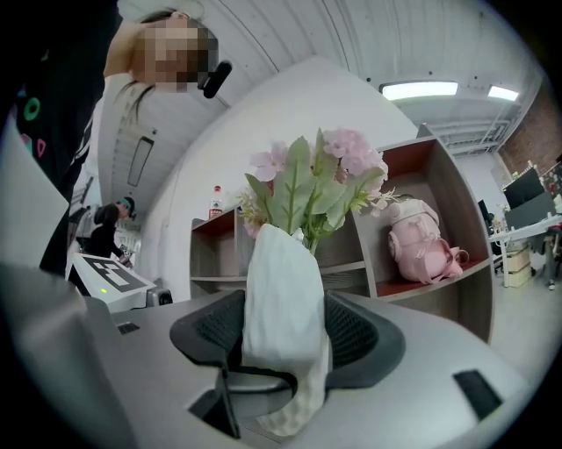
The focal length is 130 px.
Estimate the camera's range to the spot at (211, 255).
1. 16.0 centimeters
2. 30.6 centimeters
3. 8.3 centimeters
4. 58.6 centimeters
4. 58.6 centimeters
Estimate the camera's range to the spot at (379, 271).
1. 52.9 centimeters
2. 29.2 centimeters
2. 29.2 centimeters
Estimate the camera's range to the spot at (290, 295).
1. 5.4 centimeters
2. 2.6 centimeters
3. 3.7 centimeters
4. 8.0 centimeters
4. 8.0 centimeters
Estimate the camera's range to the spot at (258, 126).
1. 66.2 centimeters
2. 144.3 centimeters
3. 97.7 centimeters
1. 66.2 centimeters
